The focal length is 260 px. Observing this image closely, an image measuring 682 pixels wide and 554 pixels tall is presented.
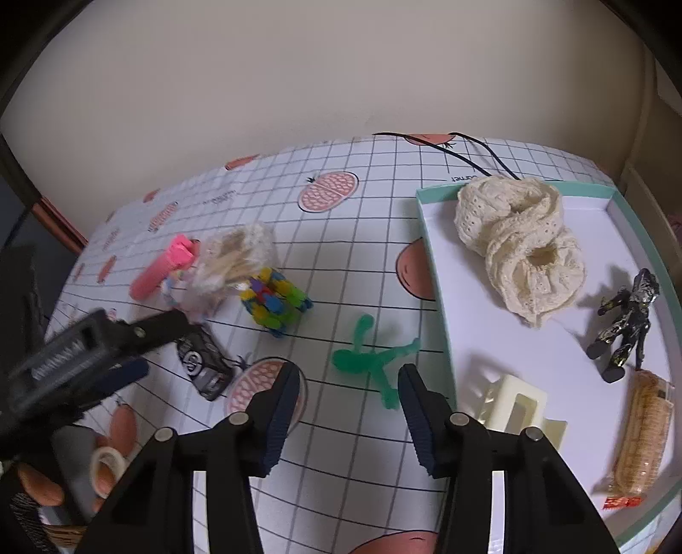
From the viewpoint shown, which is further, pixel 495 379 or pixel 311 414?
pixel 311 414

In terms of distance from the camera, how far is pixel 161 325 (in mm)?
116

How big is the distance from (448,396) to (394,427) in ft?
0.122

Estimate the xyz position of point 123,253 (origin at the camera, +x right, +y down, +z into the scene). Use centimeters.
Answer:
(-41.5, -8.6, 35.3)

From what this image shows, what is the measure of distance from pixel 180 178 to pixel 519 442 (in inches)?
25.95

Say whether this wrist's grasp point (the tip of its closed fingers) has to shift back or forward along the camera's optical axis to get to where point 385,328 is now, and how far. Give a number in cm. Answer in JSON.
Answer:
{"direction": "forward", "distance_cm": 4.3}

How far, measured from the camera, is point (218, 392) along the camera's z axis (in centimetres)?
16.7

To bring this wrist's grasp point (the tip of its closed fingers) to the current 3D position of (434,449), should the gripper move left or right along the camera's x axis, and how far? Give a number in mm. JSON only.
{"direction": "right", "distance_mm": 25}

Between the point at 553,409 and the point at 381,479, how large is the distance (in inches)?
4.45

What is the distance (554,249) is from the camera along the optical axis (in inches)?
5.21

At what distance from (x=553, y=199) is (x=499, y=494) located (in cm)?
18.6

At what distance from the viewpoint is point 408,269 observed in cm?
19.0

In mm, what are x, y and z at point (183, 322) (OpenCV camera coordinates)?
(-96, 14, 133)

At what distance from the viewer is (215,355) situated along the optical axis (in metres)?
0.175

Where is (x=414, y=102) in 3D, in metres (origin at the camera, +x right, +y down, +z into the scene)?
(0.095, -0.271, 0.276)

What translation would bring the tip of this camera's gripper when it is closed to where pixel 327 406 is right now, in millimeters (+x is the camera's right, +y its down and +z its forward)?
(-12, 31, 27)

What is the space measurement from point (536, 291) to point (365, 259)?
12.8 centimetres

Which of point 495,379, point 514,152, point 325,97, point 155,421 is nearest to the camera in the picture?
point 495,379

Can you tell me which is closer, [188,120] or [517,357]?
[517,357]

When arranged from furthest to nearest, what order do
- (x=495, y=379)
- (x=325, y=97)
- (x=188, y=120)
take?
(x=188, y=120)
(x=325, y=97)
(x=495, y=379)

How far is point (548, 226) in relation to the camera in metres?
0.119

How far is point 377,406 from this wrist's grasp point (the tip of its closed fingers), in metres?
0.039

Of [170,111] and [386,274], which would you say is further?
[170,111]

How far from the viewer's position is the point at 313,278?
8.13 inches

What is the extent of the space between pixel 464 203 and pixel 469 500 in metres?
0.170

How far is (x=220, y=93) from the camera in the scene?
285mm

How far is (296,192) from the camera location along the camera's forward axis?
10.73 inches
